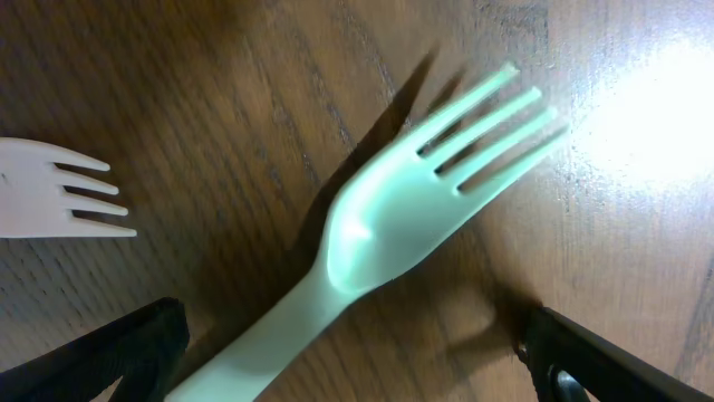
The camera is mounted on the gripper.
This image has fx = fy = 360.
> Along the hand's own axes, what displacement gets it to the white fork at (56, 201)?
Move 75 mm left, 33 mm up and 10 mm forward.
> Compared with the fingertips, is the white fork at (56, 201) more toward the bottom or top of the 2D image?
The white fork at (56, 201) is nearer the top of the 2D image than the fingertips.
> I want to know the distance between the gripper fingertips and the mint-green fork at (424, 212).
Distance is 38 mm.
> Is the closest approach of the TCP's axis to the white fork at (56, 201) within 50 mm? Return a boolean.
false
